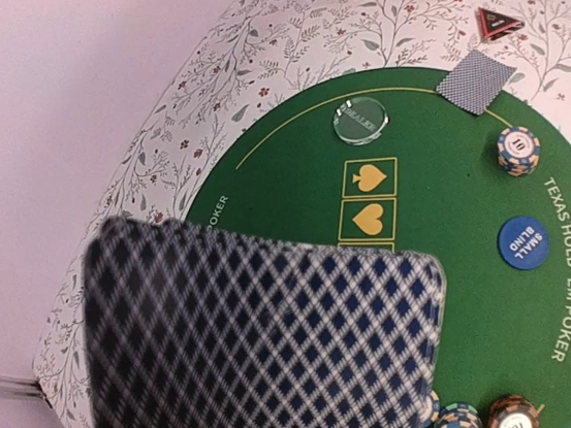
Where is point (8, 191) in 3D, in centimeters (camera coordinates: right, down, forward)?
(-42.4, -3.6, 42.4)

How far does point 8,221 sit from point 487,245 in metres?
0.63

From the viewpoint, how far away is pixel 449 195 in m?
0.31

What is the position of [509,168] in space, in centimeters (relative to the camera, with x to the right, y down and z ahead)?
(20.4, -4.2, 27.5)

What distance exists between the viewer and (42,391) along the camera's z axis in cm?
51.2

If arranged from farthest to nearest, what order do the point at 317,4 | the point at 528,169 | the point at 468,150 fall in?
the point at 317,4
the point at 468,150
the point at 528,169

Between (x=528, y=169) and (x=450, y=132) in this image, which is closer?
(x=528, y=169)

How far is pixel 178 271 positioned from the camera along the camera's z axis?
0.161 ft

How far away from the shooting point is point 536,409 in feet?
0.67

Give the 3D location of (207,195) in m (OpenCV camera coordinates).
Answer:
(-0.100, -0.024, 0.442)

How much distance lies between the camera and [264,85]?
0.48 m

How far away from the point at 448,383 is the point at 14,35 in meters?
0.66

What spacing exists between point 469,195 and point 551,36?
0.25 metres

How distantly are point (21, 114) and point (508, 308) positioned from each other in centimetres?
64.1

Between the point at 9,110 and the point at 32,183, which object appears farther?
the point at 32,183

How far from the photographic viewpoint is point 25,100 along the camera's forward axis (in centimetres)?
40.4

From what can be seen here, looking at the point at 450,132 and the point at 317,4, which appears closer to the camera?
the point at 450,132

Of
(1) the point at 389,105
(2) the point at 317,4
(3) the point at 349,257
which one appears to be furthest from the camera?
(2) the point at 317,4

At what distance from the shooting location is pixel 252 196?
0.41m

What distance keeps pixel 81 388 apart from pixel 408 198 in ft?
1.72

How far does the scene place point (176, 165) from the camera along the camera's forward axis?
1.627 feet

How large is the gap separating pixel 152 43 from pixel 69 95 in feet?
0.57

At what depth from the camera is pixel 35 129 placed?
1.421ft
